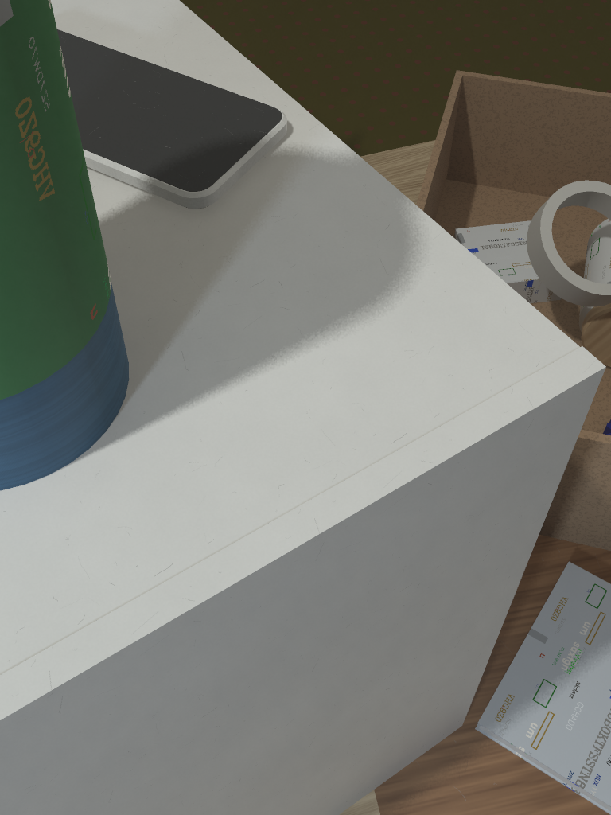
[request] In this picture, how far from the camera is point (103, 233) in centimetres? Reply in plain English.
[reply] The camera is 35.5 cm from point (103, 233).
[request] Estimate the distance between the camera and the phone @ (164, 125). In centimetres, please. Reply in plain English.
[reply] It's roughly 38.6 cm from the lens.
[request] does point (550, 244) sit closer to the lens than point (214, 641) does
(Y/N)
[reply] N
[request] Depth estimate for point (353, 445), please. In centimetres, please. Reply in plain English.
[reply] Approximately 29.2 cm.
